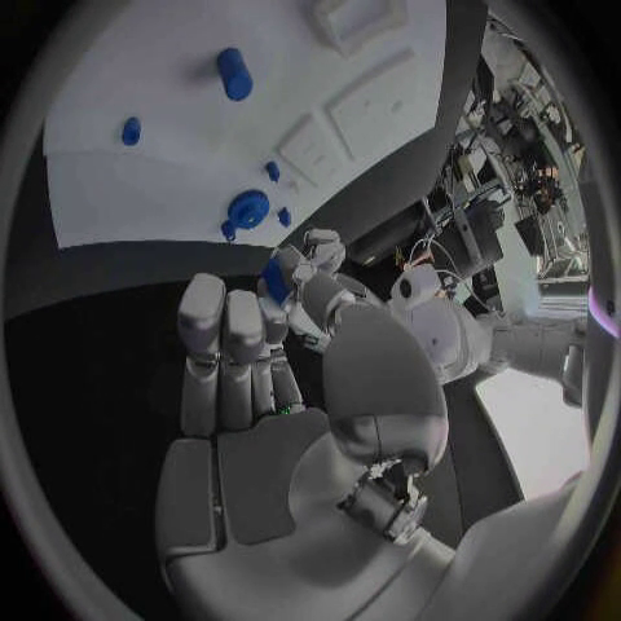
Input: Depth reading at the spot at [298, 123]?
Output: About 0.139 meters
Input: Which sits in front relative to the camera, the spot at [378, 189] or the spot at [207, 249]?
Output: The spot at [207, 249]
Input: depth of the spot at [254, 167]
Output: About 0.170 meters
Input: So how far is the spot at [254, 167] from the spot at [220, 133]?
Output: About 0.062 meters
